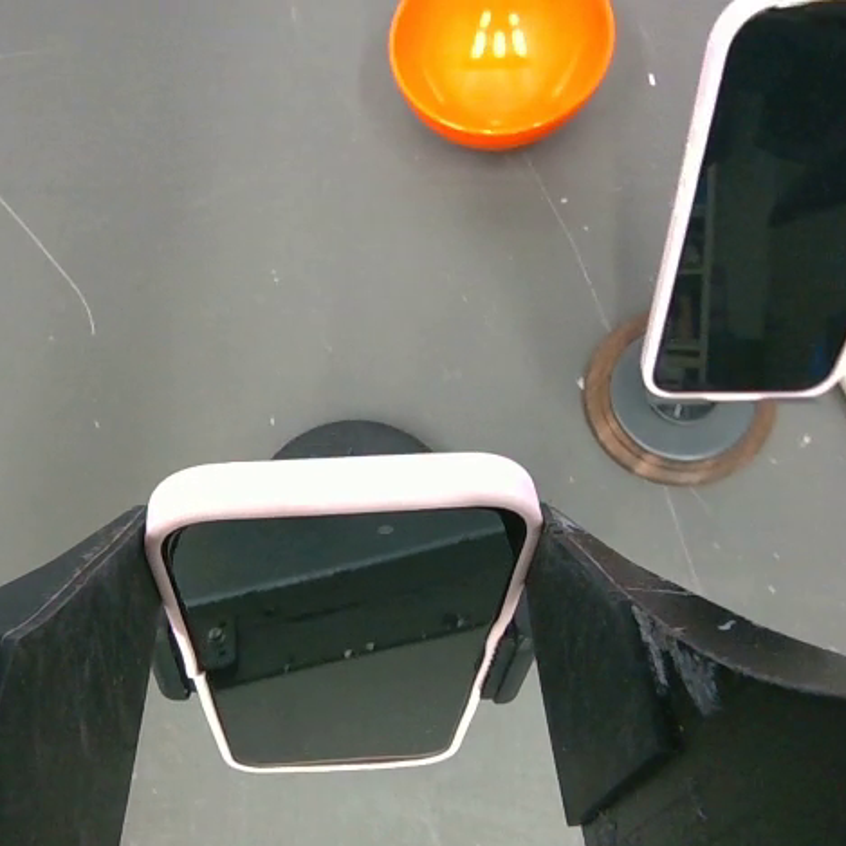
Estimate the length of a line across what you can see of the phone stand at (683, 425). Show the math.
Real span ≈ 9.0 cm
Opposite edges: (590, 362), (741, 464)
Apparent span = √((741 - 590)² + (464 - 362)²) = 182 px
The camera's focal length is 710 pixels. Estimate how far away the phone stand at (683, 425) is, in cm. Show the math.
Depth = focal length × real span / apparent span = 710 × 9.0 / 182 = 35.1 cm
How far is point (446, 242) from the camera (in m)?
0.40
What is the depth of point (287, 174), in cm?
42.6
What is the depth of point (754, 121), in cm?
22.1
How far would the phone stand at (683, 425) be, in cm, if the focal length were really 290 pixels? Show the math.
Depth = focal length × real span / apparent span = 290 × 9.0 / 182 = 14.3 cm
